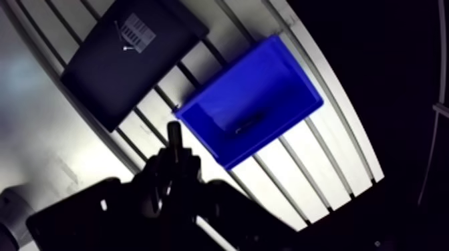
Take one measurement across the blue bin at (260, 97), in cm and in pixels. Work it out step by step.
True span ≈ 10.4 cm
Opposite edges: (223, 71), (274, 139)
Span in pixels = √((274 - 223)² + (139 - 71)²) = 85 px
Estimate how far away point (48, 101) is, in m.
0.369
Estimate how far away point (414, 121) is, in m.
1.302
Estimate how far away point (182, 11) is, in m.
0.301
